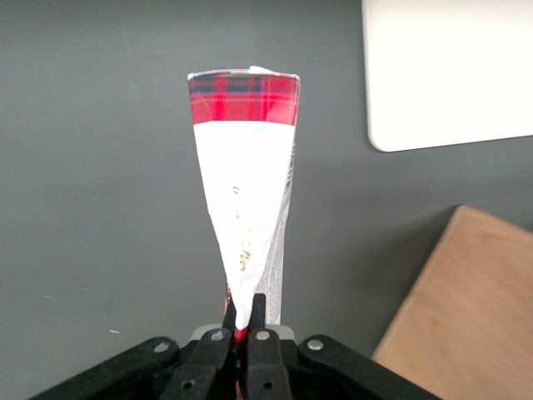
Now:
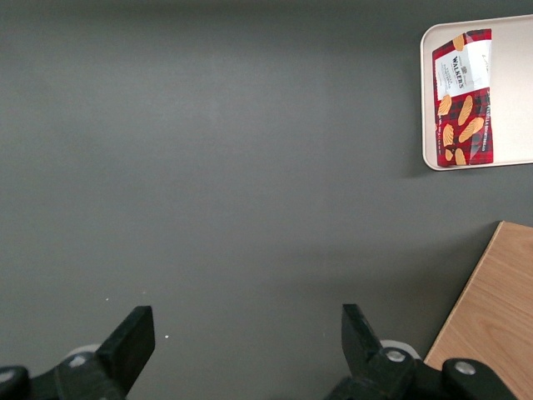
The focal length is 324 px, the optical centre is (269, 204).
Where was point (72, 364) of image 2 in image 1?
on the gripper
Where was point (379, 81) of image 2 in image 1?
[317, 50]
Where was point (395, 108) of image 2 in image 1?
[336, 82]
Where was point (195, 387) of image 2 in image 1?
hidden
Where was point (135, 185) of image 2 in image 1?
[58, 179]
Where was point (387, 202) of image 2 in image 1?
[332, 188]
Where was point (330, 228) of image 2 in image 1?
hidden
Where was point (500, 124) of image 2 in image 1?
[459, 95]
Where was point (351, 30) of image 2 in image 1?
out of view
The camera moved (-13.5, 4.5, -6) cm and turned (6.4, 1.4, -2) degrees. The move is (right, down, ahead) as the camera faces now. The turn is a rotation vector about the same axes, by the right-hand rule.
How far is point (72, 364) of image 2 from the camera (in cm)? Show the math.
Same point in image 1: it moves with the camera, so can't triangulate
Depth ≈ 10.1 cm
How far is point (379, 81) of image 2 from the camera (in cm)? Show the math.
Same point in image 1: (317, 50)
Lens distortion: small
With the camera's turn undone = (317, 50) rotated by (-6.4, -1.4, 2) degrees = (311, 94)
Parallax in x = 311 − 379 = -68 px
Pixels from centre = 311 − 269 = 42 px
Depth = (focal length × move right − pixels from centre × move ahead) ÷ parallax = (324 × (-13.5) − 42 × (-6)) ÷ (-68) = (-4374 − (-252)) ÷ (-68) = -4122 ÷ (-68) = 60.6 cm
